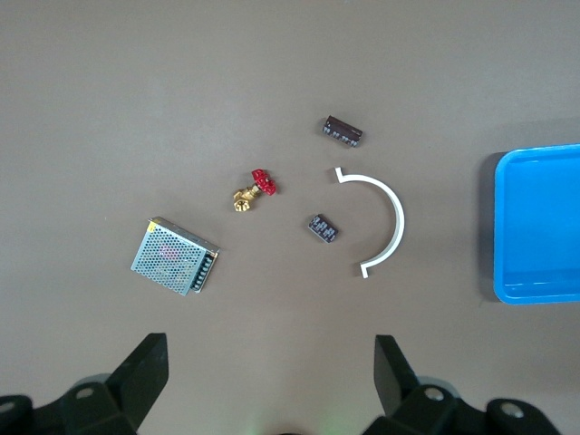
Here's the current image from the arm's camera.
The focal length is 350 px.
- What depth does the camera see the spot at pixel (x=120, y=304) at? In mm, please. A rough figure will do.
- 677 millimeters
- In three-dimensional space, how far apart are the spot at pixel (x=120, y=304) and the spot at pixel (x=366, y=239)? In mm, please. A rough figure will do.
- 484 millimeters
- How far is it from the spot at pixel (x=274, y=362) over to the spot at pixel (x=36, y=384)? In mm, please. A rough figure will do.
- 498 millimeters
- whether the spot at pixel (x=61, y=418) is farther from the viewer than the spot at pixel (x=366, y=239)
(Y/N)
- N
